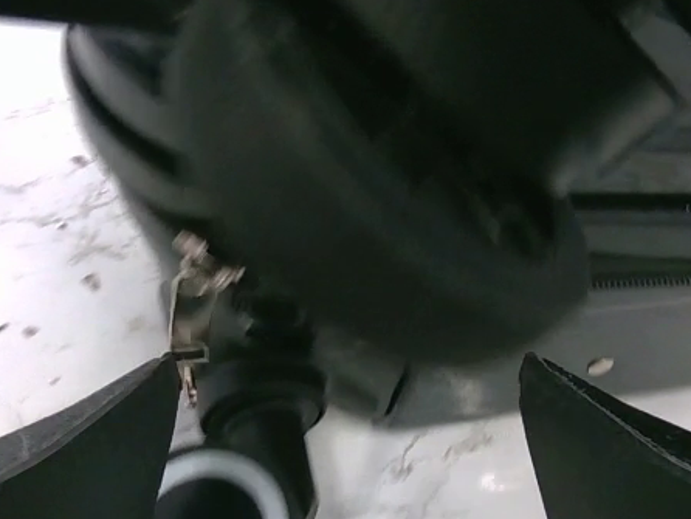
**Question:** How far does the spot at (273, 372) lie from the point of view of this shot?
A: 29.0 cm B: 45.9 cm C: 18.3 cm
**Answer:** C: 18.3 cm

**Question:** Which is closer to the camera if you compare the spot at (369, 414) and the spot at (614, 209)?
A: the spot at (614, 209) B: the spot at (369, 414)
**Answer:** A: the spot at (614, 209)

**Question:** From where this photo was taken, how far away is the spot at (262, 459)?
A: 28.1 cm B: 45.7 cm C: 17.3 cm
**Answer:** C: 17.3 cm

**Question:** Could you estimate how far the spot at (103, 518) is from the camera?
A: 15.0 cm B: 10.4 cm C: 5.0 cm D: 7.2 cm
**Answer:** B: 10.4 cm

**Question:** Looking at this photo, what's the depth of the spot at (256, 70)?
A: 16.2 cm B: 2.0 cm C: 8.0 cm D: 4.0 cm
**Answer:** C: 8.0 cm

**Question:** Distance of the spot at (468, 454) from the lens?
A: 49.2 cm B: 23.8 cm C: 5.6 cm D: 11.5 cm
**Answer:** B: 23.8 cm

